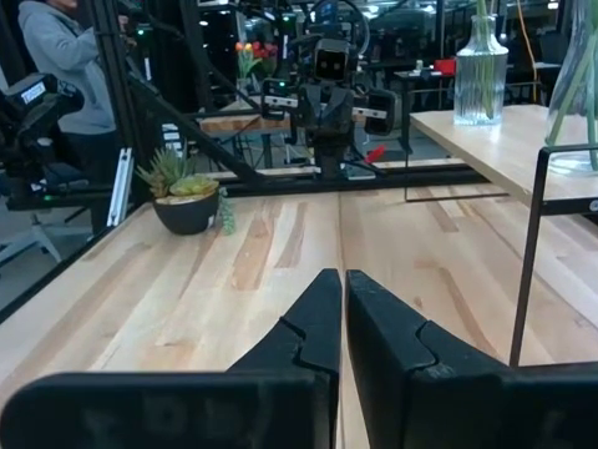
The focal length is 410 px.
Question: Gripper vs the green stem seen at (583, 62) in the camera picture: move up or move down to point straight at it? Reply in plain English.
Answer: Up, in the camera frame.

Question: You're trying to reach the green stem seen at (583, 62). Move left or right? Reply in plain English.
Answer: I'd say right.

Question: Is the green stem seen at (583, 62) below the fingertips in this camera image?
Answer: No.

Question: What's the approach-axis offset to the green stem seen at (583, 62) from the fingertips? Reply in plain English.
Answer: The green stem seen at (583, 62): 213 mm.

